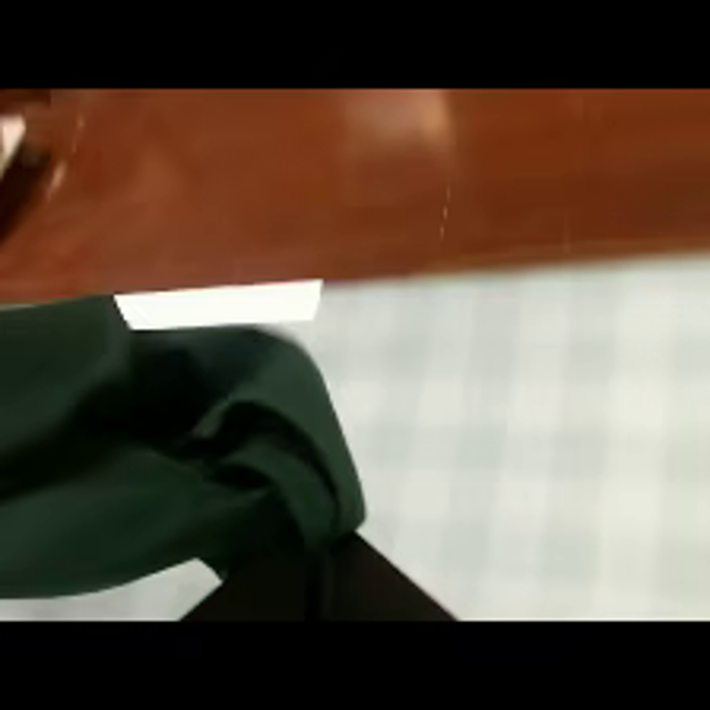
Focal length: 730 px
<question>Depth reading at the surface at (670, 477) (centimetres)? Round it.</question>
<answer>54</answer>
<question>What's the camera depth reading for the surface at (600, 480) (centimetres)? Round it.</question>
<answer>55</answer>
<question>From where this photo was taken, how far away is the surface at (626, 378) (centimetres)? Round it.</question>
<answer>57</answer>
<question>How distant is the surface at (626, 378) from the surface at (540, 505) (centimetres)? Round it.</question>
<answer>12</answer>
<question>Need depth of the surface at (664, 366) from the camera. Use centimetres. Round it.</question>
<answer>56</answer>
